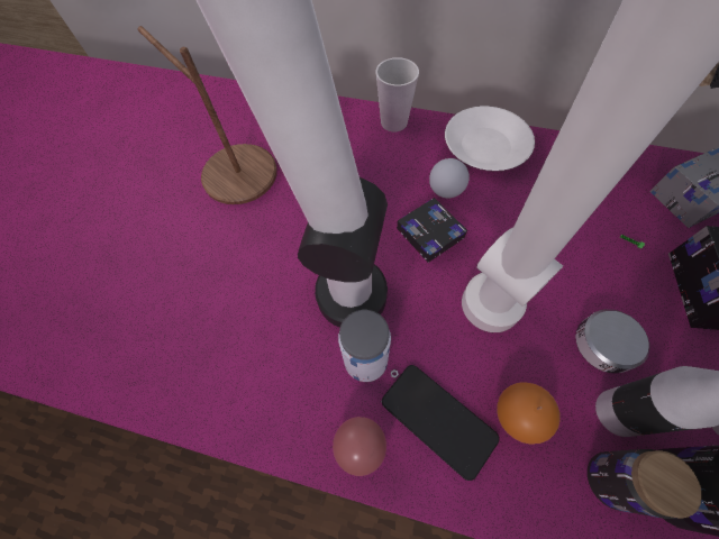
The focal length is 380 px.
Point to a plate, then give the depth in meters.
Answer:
(489,138), 0.744 meters

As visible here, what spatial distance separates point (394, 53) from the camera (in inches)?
38.43

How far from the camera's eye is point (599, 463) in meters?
0.461

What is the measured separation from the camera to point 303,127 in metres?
0.273

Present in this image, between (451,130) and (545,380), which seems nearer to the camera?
(545,380)

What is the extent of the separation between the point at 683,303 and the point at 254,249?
0.677 meters

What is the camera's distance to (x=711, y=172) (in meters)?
0.616

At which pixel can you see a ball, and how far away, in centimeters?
(360, 446), 44.6 centimeters

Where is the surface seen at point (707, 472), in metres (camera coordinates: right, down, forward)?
(0.351, 0.204, 0.388)

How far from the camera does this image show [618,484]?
16.41 inches

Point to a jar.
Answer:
[364,345]

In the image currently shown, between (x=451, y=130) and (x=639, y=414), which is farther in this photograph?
(x=451, y=130)

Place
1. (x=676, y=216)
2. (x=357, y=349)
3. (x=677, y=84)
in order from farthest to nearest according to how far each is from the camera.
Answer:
(x=676, y=216) > (x=357, y=349) > (x=677, y=84)

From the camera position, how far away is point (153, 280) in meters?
0.629

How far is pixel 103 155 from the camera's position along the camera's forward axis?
759mm

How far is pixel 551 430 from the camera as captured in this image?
17.96 inches

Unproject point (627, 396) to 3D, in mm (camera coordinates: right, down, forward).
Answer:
(318, 151, 456)

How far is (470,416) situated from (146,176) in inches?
27.57

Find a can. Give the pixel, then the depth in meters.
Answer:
(612,341), 0.525 meters

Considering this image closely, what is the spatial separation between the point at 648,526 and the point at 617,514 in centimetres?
3.5

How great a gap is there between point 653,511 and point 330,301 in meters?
0.430
